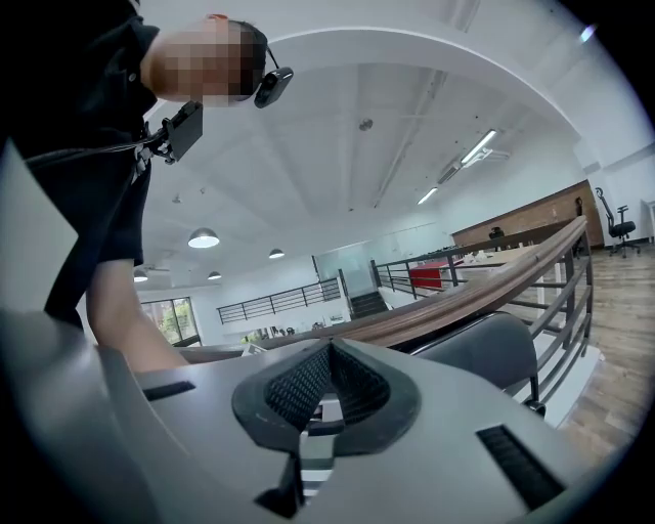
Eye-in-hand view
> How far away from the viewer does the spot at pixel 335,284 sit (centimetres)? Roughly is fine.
638 centimetres
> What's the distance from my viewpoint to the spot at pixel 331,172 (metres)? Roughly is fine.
3.46 metres
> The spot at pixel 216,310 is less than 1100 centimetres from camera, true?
yes
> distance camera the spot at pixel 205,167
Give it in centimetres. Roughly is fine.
212 centimetres
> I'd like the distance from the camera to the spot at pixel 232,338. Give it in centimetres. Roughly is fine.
641 centimetres
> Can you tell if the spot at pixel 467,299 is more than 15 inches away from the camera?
no
